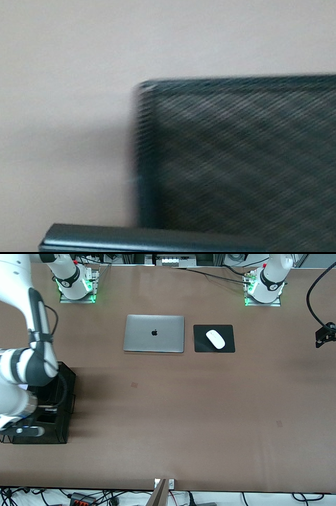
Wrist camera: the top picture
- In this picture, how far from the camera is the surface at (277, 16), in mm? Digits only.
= 325
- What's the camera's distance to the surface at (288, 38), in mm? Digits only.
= 325
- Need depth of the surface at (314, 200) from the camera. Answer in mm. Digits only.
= 326
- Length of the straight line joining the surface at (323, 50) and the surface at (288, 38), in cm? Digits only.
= 3.0
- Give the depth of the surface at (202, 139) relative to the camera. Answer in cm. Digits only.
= 32.4
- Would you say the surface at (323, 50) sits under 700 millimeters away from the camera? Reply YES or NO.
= YES
